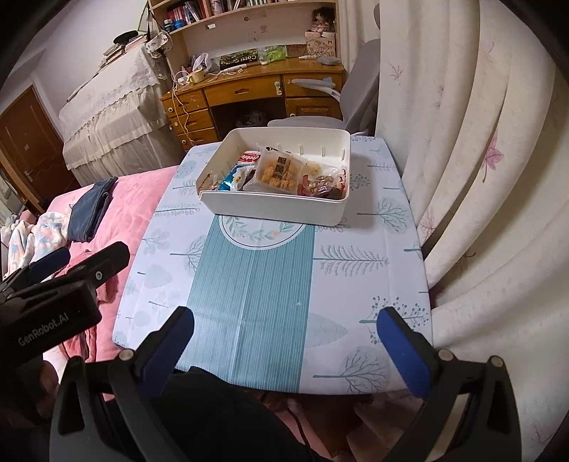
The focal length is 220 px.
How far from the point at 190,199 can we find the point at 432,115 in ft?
1.867

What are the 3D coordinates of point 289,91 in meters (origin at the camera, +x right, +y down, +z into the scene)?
(0.026, -0.853, 0.997)

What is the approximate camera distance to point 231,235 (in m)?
0.441

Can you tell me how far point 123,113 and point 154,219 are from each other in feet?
4.077

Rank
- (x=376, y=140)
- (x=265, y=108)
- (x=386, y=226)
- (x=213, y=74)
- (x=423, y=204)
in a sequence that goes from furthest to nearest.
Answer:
(x=265, y=108) > (x=213, y=74) > (x=376, y=140) > (x=386, y=226) > (x=423, y=204)

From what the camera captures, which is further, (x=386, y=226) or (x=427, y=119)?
(x=386, y=226)

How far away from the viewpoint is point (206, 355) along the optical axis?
1.051 feet

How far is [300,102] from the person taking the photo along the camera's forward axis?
106.0 cm

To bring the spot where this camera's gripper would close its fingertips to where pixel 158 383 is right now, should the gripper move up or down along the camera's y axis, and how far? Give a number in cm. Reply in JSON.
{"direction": "down", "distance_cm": 2.4}

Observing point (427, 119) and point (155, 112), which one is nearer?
point (427, 119)

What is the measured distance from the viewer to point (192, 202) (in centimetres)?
51.0

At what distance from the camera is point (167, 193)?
54.7 centimetres

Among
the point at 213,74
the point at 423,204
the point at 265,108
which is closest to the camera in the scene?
the point at 423,204

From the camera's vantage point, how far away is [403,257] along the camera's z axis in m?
0.370

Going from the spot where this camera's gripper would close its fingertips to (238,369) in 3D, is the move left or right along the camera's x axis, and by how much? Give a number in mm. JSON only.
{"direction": "left", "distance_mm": 77}

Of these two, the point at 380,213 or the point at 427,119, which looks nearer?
the point at 427,119

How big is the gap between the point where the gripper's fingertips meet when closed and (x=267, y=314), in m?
0.236

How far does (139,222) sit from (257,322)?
0.645m

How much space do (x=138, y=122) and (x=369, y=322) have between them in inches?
65.43

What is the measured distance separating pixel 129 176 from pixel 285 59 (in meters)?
1.209

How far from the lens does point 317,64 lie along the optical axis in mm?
939

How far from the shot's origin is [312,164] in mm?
463

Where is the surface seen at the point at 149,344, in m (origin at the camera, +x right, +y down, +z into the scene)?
(-0.059, 0.044, 0.075)

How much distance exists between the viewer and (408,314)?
0.316 meters

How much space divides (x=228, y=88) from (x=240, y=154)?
0.807 metres

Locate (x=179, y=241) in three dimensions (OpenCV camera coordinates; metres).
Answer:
(-0.237, -0.007, 0.450)

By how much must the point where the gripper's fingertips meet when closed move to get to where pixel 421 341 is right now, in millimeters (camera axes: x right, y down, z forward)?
(60, 7, -53)
